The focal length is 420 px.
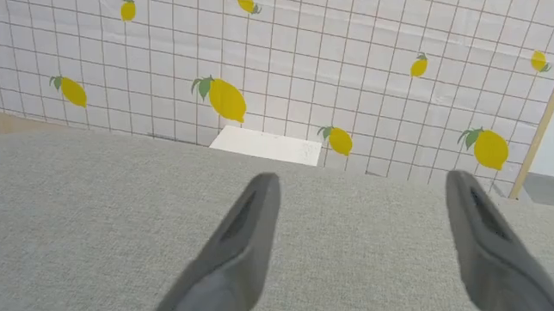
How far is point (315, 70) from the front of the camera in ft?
2.911

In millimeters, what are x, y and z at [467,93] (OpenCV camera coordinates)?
(402, -134, 839)

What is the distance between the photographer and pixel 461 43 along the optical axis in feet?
2.612

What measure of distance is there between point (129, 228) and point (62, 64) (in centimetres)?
81.7

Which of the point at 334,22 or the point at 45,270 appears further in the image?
the point at 334,22

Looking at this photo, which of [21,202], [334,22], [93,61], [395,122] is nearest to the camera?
[21,202]

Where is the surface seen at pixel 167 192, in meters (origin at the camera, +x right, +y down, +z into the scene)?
(-0.089, 0.031, 0.365)

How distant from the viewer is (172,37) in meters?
0.918

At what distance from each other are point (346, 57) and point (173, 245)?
2.138 ft

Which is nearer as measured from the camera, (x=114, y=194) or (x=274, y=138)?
(x=114, y=194)

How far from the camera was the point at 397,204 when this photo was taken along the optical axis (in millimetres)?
376

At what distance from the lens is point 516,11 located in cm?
74.8

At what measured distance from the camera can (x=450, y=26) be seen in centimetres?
78.6

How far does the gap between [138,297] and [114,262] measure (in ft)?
0.122

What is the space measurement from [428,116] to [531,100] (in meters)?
0.218

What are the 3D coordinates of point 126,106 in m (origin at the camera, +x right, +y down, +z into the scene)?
(-0.341, -0.113, 1.026)

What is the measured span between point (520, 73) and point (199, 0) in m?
0.669

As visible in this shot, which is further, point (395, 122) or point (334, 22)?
point (395, 122)

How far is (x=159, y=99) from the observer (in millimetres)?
996

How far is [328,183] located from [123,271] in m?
0.196

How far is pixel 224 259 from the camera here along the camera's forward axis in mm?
84

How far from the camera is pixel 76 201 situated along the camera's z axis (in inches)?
13.72

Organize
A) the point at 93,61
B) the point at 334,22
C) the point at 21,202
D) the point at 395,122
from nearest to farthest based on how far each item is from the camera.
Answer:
the point at 21,202
the point at 334,22
the point at 395,122
the point at 93,61
